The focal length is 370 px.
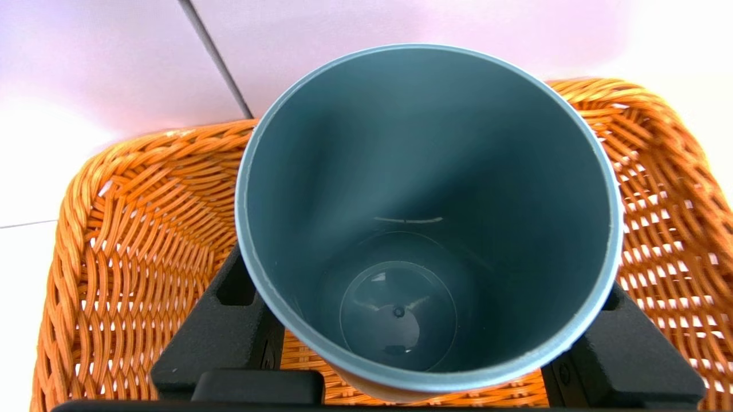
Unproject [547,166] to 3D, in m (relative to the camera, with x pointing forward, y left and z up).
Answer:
(0.088, -0.042, 0.010)

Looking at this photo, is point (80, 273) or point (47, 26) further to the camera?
point (80, 273)

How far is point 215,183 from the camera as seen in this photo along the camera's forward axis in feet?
0.668

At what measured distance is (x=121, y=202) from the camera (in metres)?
0.180

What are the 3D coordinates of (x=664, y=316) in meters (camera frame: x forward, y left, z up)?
(0.180, -0.144, -0.053)

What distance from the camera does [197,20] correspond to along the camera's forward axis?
0.131 metres

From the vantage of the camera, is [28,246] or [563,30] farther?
[28,246]

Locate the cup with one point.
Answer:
[424, 188]

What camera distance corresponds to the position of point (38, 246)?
0.254 m

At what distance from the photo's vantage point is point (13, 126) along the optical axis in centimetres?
16.6

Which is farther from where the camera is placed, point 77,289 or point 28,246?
point 28,246

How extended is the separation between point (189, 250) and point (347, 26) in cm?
15.8

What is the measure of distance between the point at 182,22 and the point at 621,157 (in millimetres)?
217

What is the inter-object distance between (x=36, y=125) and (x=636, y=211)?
29.7 cm

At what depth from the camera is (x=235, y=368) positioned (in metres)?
0.063

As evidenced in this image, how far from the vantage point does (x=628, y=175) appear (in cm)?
20.1

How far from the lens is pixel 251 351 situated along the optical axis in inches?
2.76

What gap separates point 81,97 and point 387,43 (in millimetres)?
132
